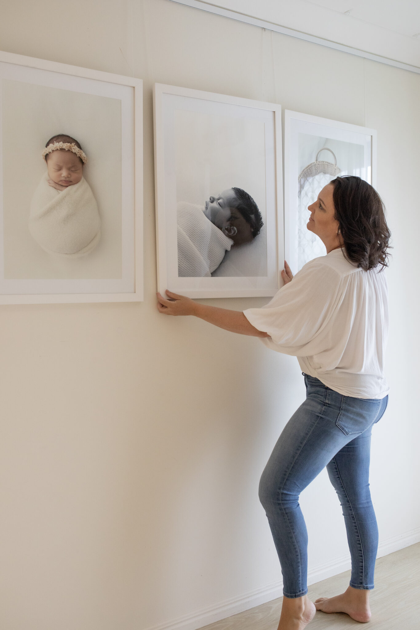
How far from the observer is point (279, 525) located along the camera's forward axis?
1.53 metres

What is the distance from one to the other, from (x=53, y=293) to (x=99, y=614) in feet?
3.51

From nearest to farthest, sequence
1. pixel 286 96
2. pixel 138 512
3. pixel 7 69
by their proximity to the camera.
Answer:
pixel 7 69, pixel 138 512, pixel 286 96

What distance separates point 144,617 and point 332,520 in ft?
2.97

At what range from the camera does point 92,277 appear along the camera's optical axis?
1480 millimetres

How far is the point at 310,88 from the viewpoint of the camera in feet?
6.37

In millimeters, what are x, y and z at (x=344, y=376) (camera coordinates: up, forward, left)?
(-205, 1521, -445)

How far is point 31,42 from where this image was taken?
139 cm

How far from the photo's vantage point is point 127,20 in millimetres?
1525

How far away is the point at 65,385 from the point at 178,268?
545 mm

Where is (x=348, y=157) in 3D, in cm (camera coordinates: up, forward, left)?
(70, 203, -61)

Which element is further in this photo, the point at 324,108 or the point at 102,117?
the point at 324,108

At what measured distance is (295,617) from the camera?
1536mm

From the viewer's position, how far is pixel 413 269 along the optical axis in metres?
2.30

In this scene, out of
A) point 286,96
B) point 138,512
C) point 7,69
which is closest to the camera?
point 7,69

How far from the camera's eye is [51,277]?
4.66 ft

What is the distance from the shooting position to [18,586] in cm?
140

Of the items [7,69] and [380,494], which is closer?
[7,69]

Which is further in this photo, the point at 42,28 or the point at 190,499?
the point at 190,499

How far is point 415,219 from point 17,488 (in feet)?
6.93

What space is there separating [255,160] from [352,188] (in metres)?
0.41

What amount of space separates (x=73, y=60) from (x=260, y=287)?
1.00 m

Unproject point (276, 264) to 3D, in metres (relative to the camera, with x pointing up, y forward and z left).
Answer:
(0.20, 1.84, -0.27)
